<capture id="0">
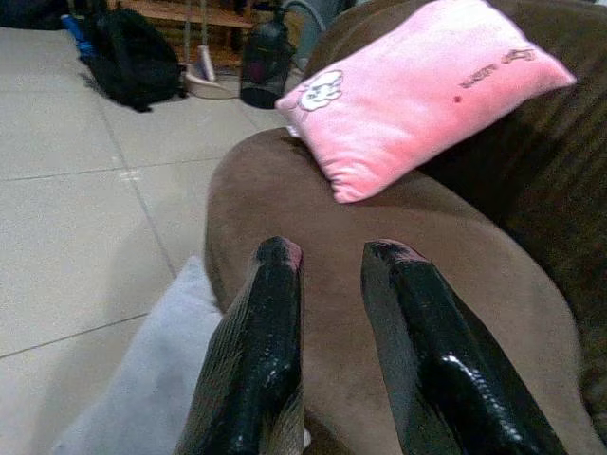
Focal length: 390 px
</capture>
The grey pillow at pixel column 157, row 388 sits 42.4 centimetres from the camera.
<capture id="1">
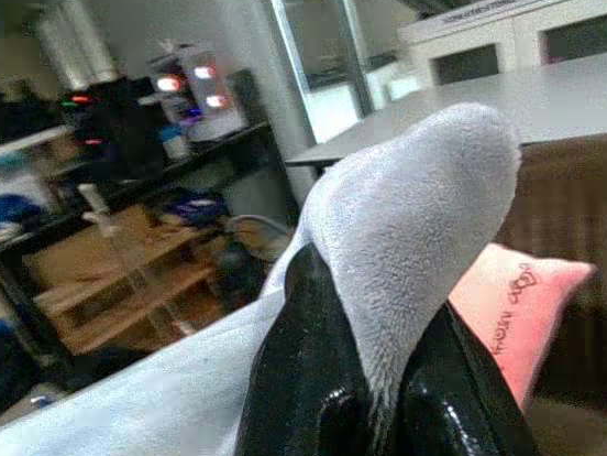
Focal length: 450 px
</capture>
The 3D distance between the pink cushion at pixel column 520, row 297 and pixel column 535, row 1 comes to 105.1 centimetres.
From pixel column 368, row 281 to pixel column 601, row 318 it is 68.5 centimetres.
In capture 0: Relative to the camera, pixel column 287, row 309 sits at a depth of 6.6 centimetres.
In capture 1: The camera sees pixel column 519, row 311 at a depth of 53.7 centimetres.
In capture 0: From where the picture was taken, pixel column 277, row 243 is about 9.0 centimetres away.
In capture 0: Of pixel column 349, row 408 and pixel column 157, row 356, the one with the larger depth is pixel column 157, row 356.
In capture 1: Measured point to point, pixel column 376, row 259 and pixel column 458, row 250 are 1.4 centimetres apart.
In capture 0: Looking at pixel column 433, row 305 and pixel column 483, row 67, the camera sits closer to pixel column 433, row 305.
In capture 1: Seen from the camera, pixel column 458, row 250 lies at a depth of 6.8 centimetres.
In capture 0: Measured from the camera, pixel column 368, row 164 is 56.2 centimetres away.
